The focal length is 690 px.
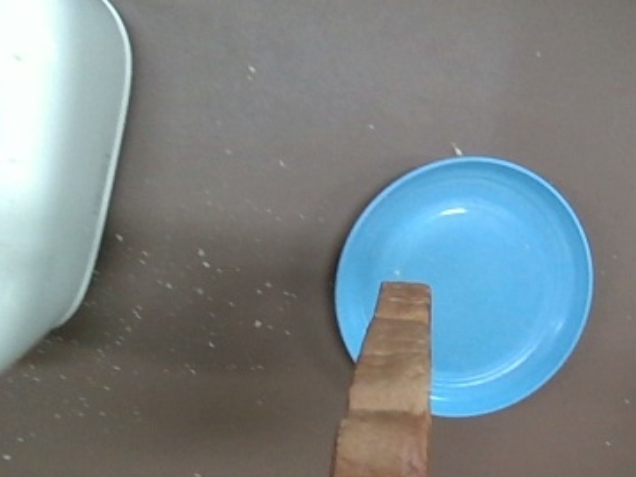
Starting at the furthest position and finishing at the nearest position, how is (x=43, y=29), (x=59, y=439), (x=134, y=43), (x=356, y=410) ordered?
(x=59, y=439) > (x=134, y=43) > (x=43, y=29) > (x=356, y=410)

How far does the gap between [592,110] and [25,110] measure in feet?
1.27

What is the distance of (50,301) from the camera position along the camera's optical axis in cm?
38.1

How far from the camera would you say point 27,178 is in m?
0.32

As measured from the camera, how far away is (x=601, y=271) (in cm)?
52.9

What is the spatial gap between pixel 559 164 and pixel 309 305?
8.62 inches

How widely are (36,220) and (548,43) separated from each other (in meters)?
0.37

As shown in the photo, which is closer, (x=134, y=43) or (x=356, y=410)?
(x=356, y=410)

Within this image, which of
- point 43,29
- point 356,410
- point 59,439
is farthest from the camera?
point 59,439

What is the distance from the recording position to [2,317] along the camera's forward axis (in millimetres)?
332

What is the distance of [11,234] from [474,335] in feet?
1.08

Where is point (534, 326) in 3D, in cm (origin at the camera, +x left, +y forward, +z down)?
(-17.1, 51.8, 6.9)

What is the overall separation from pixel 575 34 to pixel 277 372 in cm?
33.5

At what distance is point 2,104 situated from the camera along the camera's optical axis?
0.32 metres

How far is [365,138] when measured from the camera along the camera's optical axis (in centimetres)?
49.6

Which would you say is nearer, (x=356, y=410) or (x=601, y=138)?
(x=356, y=410)

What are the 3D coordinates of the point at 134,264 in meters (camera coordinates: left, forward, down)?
(0.124, 0.493, 0.020)

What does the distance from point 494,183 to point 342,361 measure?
175 mm

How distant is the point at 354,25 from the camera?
19.10 inches

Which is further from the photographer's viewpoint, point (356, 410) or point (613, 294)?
point (613, 294)

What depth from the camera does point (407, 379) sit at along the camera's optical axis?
0.15m

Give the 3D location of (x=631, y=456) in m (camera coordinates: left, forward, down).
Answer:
(-0.277, 0.557, 0.192)

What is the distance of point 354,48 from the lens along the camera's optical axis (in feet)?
1.60
